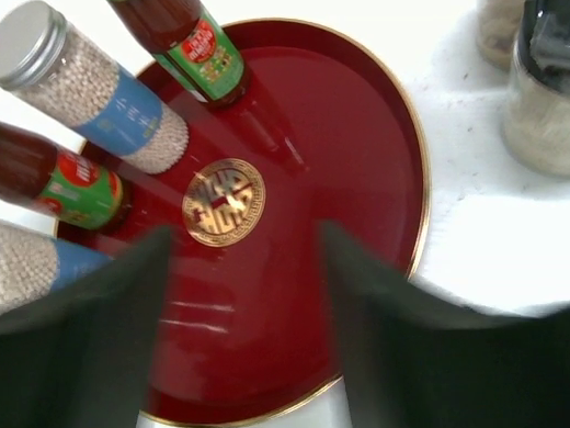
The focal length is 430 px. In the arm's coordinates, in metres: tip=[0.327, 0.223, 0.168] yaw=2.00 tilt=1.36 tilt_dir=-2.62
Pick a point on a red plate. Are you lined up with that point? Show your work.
Red plate: at (321, 142)
Going straight down, the gripper lands at: (350, 301)
Offset right in the picture ≈ -0.007 m
Offset up in the picture ≈ 0.112 m
Picture right, in the arm's axes = (cos(yaw), sin(yaw)) = (cos(2.00), sin(2.00)) = (-0.416, 0.909)
Picture up, in the arm's axes = (-sin(yaw), cos(yaw)) = (-0.909, -0.416)
Move = offset right × picture right + offset up × picture up = -0.007 × (-0.416, 0.909) + 0.112 × (-0.909, -0.416) = (-0.099, -0.053) m
New position = tip + move = (0.327, 0.223) + (-0.099, -0.053) = (0.228, 0.170) m
Length of the move = √((-0.099)² + (-0.053)²) = 0.112 m
Lined up (within 0.02 m)? 0.112 ≥ 0.02, so no
